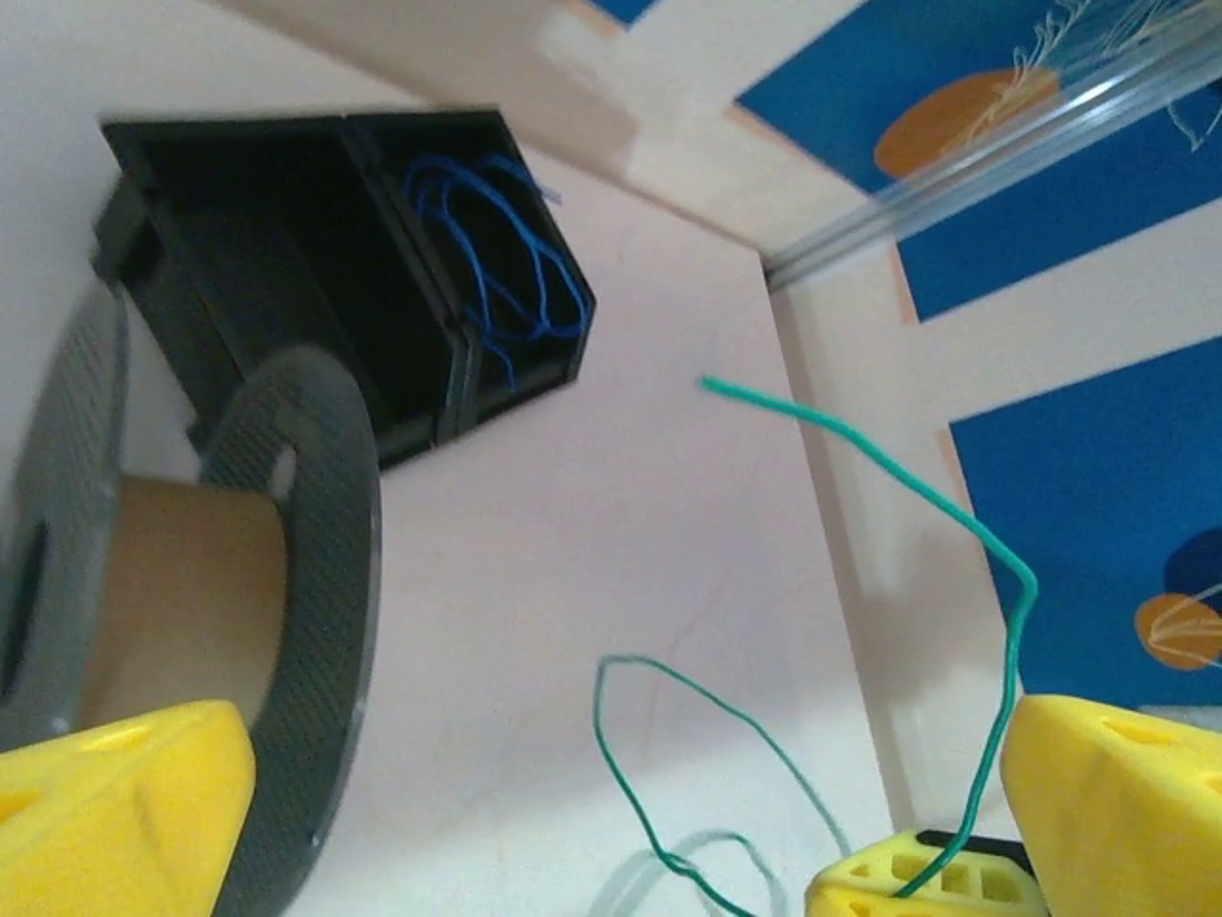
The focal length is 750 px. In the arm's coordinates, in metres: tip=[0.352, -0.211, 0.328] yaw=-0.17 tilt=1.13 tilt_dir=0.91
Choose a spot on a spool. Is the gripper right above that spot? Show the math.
Spool: pixel (308, 575)
Going straight down, the gripper lands at: (65, 812)
Error right in the picture ≈ 0.014 m
Error up in the picture ≈ 0.060 m
Picture right, in the arm's axes = (cos(yaw), sin(yaw)) = (cos(-0.17), sin(-0.17)) = (0.986, -0.169)
Picture up, in the arm's axes = (-sin(yaw), cos(yaw)) = (0.169, 0.986)
Move = error right × picture right + error up × picture up = 0.014 × (0.986, -0.169) + 0.060 × (0.169, 0.986) = (0.024, 0.057) m
Goal = tip + move = (0.352, -0.211) + (0.024, 0.057) = (0.376, -0.154) m
Distance to move = √(0.024² + 0.057²) = 0.062 m
Lined up (within 0.02 m)? 0.062 ≥ 0.02, so no
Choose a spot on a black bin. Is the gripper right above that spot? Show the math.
Black bin: pixel (251, 230)
Going straight down, the gripper lands at: (65, 812)
Error right in the picture ≈ 0.002 m
Error up in the picture ≈ 0.292 m
Picture right, in the arm's axes = (cos(yaw), sin(yaw)) = (cos(-0.17), sin(-0.17)) = (0.986, -0.169)
Picture up, in the arm's axes = (-sin(yaw), cos(yaw)) = (0.169, 0.986)
Move = error right × picture right + error up × picture up = 0.002 × (0.986, -0.169) + 0.292 × (0.169, 0.986) = (0.051, 0.288) m
Goal = tip + move = (0.352, -0.211) + (0.051, 0.288) = (0.403, 0.077) m
Distance to move = √(0.051² + 0.288²) = 0.292 m
Lined up (within 0.02 m)? 0.292 ≥ 0.02, so no
